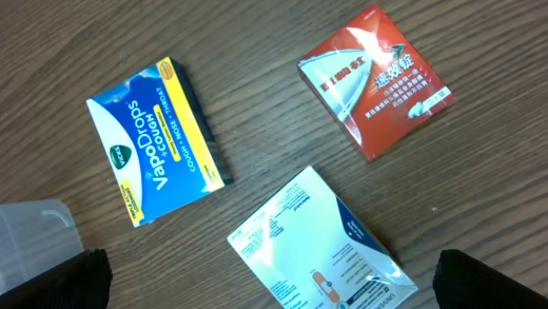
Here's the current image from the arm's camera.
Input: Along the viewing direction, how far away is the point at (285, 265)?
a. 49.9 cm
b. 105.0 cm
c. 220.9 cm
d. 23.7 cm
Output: d.
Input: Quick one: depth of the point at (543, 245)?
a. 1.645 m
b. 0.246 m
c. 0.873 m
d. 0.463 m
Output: b.
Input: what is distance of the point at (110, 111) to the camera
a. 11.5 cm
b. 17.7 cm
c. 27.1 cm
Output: c.
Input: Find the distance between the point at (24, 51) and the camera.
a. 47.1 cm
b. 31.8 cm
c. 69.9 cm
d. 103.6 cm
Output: b.
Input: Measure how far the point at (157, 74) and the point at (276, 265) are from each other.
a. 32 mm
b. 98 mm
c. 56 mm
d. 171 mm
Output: d.
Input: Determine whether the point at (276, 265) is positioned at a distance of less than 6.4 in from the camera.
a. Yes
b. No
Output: b.
